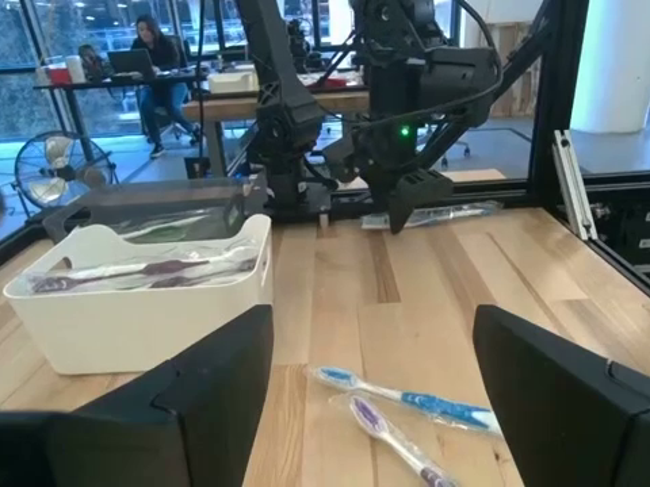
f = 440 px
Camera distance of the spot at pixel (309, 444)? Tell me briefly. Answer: The spot at pixel (309, 444) lies at roughly 28.6 centimeters from the camera.
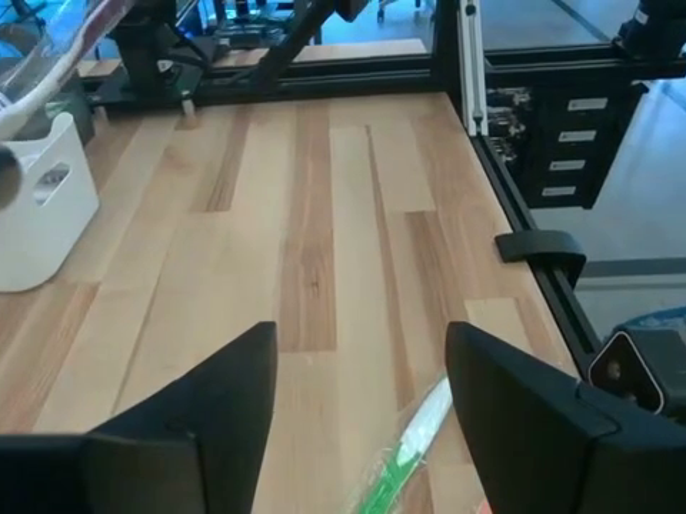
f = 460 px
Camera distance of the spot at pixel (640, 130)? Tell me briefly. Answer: The spot at pixel (640, 130) lies at roughly 213.2 centimeters from the camera.
